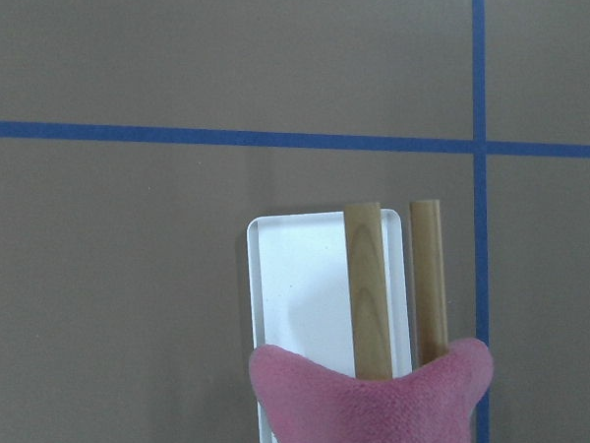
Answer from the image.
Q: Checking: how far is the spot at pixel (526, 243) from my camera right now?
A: roughly 34.2 cm
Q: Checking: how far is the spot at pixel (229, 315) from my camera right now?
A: roughly 30.2 cm
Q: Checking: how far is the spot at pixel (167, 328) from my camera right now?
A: roughly 29.5 cm
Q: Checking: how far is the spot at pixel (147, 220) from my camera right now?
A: roughly 29.5 cm
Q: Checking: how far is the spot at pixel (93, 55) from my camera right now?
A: roughly 29.1 cm
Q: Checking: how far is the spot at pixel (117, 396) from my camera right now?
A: roughly 28.9 cm
